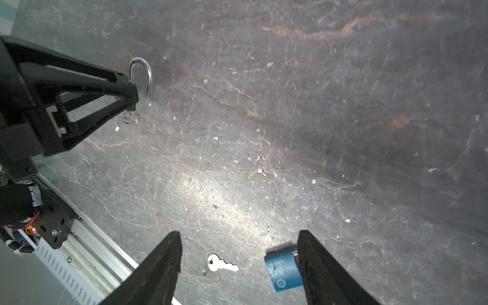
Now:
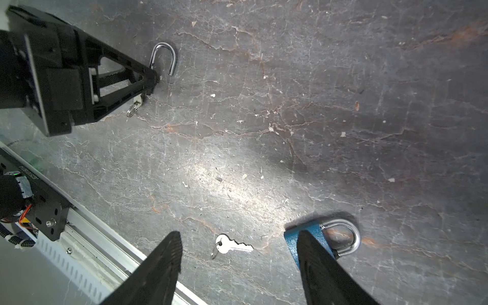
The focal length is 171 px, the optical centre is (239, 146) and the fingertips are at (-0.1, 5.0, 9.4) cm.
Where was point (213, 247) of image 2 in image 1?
[205, 264]
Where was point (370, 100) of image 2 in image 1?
[334, 158]
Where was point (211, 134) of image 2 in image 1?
[212, 169]
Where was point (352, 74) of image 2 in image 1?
[321, 138]
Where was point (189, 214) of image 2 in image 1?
[186, 234]
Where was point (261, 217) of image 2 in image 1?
[247, 241]
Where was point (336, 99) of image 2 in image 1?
[310, 155]
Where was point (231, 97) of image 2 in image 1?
[230, 141]
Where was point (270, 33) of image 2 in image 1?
[263, 99]
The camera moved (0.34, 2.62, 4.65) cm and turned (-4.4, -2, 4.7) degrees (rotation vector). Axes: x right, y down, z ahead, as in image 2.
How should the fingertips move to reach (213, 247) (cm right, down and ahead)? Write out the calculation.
Match in image 1: (205, 264)
Lens distortion: small
With the camera's turn undone = (205, 264) rotated by (4.4, 2, -4.7) degrees = (221, 247)
Parallax in x = 221 - 213 = 8 px, too small to triangulate
Depth by eye ≈ 20.1 cm
Right of the camera ≈ -3.1 cm
Down from the camera ≈ 11.1 cm
From the fingertips = (right, down, depth) - fingertips = (-3.1, 11.1, 20.1) - (-0.1, 5.0, 9.4) = (-3.0, 6.1, 10.7) cm
Is that point where the fingertips would close? no
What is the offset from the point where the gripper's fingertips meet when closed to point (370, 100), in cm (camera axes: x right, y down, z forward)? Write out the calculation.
Match in image 1: (334, 158)
Lens distortion: small, but non-square pixels can throw off triangulation
Depth by eye ≈ 14.6 cm
Right of the camera ≈ 11.2 cm
Down from the camera ≈ -3.7 cm
From the fingertips = (right, down, depth) - fingertips = (11.2, -3.7, 14.6) - (-0.1, 5.0, 9.4) = (11.3, -8.7, 5.2) cm
Is that point where the fingertips would close? no
